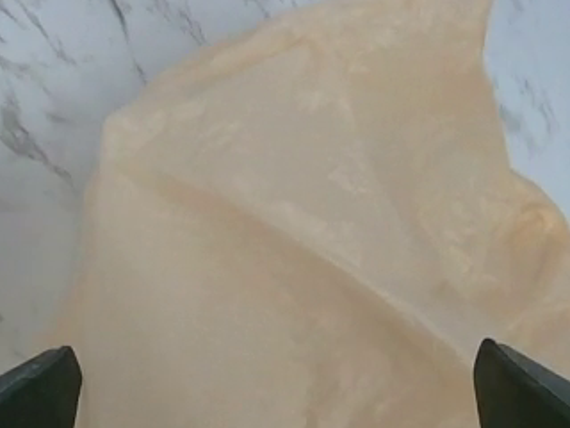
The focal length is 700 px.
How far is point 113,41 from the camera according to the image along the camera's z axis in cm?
35.6

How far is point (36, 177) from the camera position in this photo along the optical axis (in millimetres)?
310

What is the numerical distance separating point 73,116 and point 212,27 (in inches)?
4.06

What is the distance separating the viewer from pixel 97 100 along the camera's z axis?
339 millimetres

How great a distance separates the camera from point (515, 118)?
511 mm

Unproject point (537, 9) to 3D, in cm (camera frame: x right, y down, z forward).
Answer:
(20.3, -16.3, 57.7)

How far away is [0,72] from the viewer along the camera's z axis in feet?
1.05

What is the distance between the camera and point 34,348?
282 millimetres

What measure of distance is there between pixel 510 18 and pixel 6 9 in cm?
37.9

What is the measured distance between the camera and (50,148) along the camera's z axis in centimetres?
31.8

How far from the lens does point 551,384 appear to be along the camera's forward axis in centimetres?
11.4

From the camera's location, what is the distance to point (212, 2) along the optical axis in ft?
1.31

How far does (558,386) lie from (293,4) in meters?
0.35

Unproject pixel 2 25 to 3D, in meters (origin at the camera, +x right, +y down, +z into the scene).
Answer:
(-0.130, -0.086, 0.327)

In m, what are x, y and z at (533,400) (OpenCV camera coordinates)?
(0.041, 0.031, 0.114)
